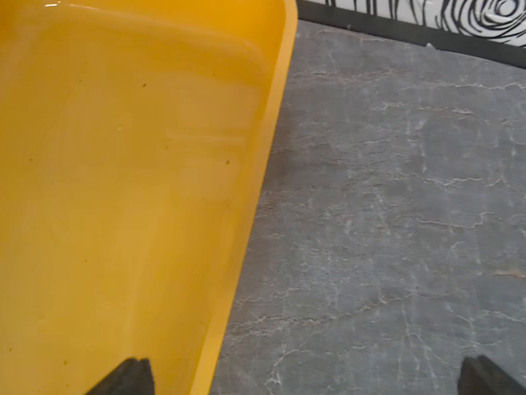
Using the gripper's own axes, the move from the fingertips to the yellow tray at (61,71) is 19.6 centimetres to the left, 4.2 centimetres up and 21.6 centimetres forward.
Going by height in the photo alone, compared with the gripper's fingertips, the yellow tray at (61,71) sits higher.
